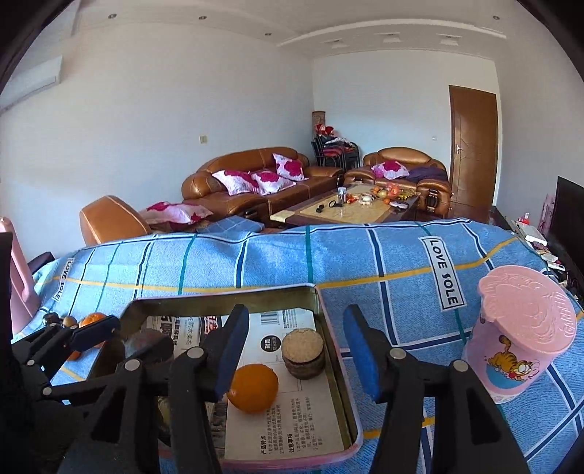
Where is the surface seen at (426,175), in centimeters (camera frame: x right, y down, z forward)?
(184.8, -105.6, 262.3)

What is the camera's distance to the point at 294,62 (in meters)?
3.02

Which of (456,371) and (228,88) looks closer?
(456,371)

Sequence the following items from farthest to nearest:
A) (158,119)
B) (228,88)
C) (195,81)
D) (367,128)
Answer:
(367,128)
(228,88)
(195,81)
(158,119)

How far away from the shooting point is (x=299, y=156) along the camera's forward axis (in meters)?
3.31

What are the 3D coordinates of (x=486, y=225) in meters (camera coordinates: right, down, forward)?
(0.283, -0.037, 0.239)

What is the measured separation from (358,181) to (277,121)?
1612 millimetres

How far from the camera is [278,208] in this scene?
2172 millimetres

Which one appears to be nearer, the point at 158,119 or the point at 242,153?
the point at 158,119

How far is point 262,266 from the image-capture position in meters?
0.25

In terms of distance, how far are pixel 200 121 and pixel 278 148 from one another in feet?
4.04

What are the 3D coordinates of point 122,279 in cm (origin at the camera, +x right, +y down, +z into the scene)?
(-25.3, 4.1, 25.8)

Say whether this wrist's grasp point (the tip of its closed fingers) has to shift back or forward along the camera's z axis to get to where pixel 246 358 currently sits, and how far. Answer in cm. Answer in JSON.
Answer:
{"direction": "forward", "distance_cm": 5.4}

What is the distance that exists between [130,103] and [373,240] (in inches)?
101.69

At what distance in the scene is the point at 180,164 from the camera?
2.16 metres

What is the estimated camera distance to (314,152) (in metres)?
3.85

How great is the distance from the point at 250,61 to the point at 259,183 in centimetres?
208.9

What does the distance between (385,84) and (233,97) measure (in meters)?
2.62

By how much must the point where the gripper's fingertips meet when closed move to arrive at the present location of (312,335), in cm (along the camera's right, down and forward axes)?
(1.3, 2.9, 3.7)

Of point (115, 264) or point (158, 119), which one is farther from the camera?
point (158, 119)

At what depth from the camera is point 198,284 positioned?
0.25 meters

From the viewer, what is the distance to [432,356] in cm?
16.1

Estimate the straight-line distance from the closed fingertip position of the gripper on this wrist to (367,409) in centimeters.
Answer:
9.8

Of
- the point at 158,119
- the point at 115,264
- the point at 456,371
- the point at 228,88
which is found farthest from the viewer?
the point at 228,88

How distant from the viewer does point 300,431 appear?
0.389 feet

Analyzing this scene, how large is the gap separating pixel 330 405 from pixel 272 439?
0.05 meters

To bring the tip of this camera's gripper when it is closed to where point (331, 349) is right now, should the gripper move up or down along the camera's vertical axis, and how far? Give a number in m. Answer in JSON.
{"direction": "down", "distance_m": 0.034}
